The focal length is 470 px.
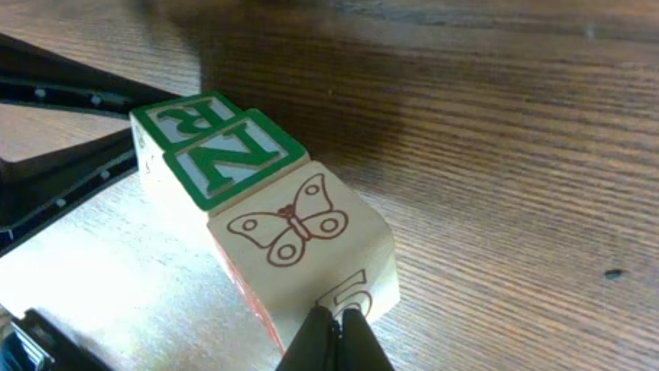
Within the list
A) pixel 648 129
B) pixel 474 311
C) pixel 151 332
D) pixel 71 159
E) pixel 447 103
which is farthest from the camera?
pixel 151 332

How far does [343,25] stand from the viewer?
4.62 inches

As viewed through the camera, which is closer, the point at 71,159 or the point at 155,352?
the point at 71,159

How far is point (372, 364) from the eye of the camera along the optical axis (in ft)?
0.228

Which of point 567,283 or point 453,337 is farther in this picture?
point 453,337

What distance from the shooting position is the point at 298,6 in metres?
0.123

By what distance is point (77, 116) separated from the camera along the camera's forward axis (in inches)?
9.29

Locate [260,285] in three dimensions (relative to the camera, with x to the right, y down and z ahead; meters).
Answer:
(-0.013, 0.019, 0.091)

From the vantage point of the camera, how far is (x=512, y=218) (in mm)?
113

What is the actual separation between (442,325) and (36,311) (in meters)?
0.498

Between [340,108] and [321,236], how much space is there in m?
0.044

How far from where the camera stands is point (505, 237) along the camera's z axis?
11.7cm

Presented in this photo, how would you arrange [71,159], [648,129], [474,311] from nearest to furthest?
[648,129] < [474,311] < [71,159]

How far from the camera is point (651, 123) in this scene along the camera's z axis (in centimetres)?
8.6

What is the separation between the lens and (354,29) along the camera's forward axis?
11.6cm

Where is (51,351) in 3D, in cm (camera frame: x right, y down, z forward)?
(-26.8, 15.9, 45.9)

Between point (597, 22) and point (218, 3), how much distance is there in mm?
104

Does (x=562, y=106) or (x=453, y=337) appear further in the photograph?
(x=453, y=337)

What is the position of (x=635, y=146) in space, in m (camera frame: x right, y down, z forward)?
(0.059, -0.008, 0.090)

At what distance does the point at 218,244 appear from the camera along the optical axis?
10.0 centimetres
